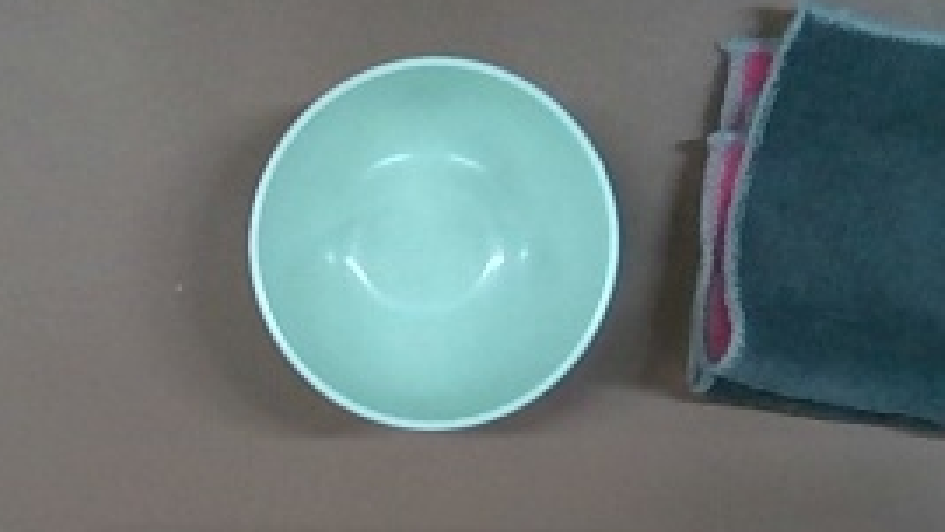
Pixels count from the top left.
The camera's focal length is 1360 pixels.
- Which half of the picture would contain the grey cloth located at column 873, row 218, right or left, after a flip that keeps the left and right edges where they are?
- Right.
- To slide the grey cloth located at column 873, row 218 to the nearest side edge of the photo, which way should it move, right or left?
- Right.
